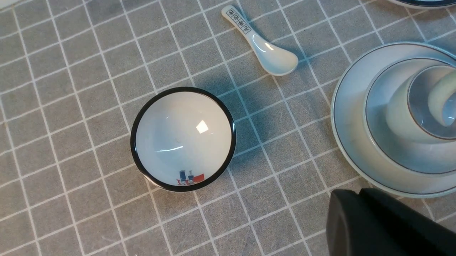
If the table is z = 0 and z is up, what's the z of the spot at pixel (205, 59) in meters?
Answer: 0.000 m
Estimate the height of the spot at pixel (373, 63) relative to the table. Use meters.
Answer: 0.017 m
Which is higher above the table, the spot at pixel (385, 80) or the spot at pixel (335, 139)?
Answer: the spot at pixel (385, 80)
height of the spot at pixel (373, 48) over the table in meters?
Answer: 0.019 m
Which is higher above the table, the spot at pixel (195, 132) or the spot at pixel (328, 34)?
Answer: the spot at pixel (195, 132)
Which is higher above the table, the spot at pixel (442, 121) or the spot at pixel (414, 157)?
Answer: the spot at pixel (442, 121)
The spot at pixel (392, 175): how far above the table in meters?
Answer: 0.017 m
